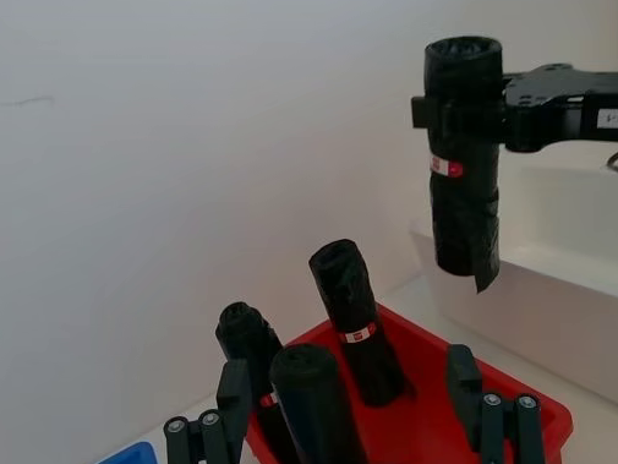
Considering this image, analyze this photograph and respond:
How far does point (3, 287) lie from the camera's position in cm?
44.2

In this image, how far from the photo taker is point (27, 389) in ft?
1.55

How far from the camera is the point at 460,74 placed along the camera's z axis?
25.2 cm

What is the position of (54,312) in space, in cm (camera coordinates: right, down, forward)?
(-24.0, 7.6, 46.6)

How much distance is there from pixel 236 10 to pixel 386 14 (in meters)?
0.18

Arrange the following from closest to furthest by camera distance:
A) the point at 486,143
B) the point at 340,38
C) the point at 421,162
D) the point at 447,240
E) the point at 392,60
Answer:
1. the point at 486,143
2. the point at 447,240
3. the point at 340,38
4. the point at 392,60
5. the point at 421,162

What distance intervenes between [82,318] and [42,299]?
4.1cm

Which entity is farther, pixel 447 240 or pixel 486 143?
pixel 447 240

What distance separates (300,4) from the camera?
503 millimetres

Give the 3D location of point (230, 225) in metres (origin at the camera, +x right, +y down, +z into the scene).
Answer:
(-0.084, -0.007, 0.524)

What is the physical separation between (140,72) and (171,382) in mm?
324

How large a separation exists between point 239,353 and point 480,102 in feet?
0.79

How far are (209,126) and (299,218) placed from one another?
0.14 m

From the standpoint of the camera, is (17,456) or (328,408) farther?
(17,456)

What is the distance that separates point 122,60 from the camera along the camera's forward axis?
444 millimetres

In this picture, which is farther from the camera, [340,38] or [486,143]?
[340,38]

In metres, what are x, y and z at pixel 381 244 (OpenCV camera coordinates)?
(0.093, 0.015, 0.619)

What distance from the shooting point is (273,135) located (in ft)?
1.71

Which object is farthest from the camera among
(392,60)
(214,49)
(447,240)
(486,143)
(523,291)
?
(392,60)

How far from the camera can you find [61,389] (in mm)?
486

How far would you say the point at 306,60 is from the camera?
1.705 ft

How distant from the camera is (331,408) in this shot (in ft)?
0.94

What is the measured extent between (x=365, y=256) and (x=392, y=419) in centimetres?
22.0
